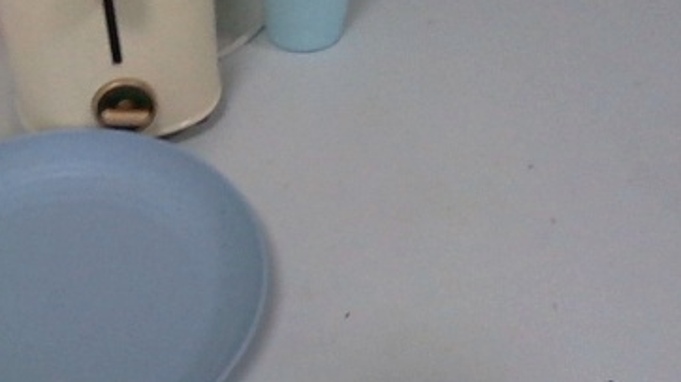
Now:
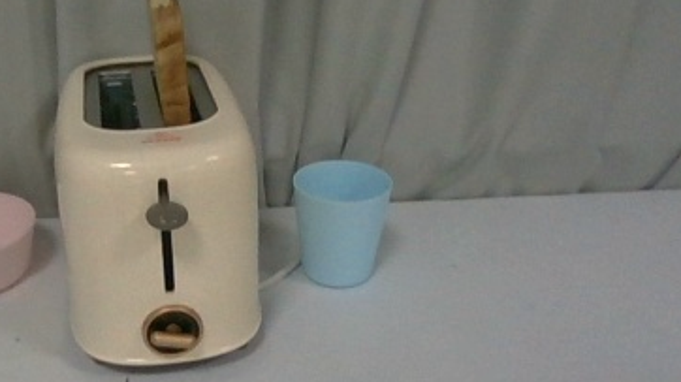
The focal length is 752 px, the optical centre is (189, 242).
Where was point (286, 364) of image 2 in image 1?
[251, 138]
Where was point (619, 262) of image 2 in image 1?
[608, 10]
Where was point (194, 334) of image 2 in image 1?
[148, 109]
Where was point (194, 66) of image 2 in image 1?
out of view
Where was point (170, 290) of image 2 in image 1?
[118, 62]
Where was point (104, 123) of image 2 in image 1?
out of view
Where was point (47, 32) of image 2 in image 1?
out of view
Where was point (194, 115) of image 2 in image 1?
out of view
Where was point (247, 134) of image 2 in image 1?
out of view
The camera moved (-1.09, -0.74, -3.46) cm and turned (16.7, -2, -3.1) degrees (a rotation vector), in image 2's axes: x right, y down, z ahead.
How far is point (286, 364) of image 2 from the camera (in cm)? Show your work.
Same point in image 1: (251, 138)
Lens distortion: small
Corrected for the turn = (251, 138) rotated by (-16.7, 2, 3.1) degrees = (278, 363)
Parallax in x = 278 - 286 = -8 px, too small to triangulate
Depth by eye: about 52.4 cm
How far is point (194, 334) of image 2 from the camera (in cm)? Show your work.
Same point in image 1: (148, 109)
Lens distortion: small
Corrected for the turn = (148, 109) rotated by (-16.7, 2, 3.1) degrees = (176, 329)
Parallax in x = 176 - 194 = -18 px
Pixels from centre = 176 - 189 = -13 px
Depth = (focal length * move right - pixels from centre * move ahead) / parallax = (752 * (-1.09) - (-13) * (-3.46)) / (-18) = (-819.68 - 44.98) / (-18) = -864.66 / (-18) = 48.0 cm
